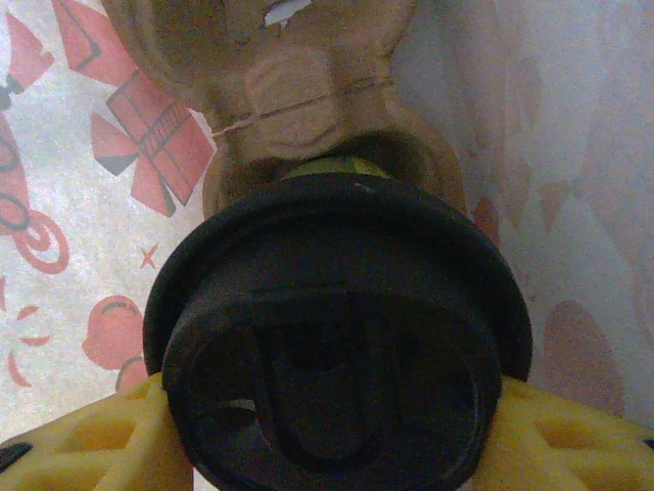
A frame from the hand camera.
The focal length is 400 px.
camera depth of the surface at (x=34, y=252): 11.1 centimeters
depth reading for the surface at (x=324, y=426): 8.1 centimeters
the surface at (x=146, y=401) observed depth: 7.7 centimeters
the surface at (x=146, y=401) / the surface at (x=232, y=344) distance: 2.1 centimeters
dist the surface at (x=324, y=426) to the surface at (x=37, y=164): 10.9 centimeters
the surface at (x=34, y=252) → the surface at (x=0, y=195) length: 1.7 centimeters
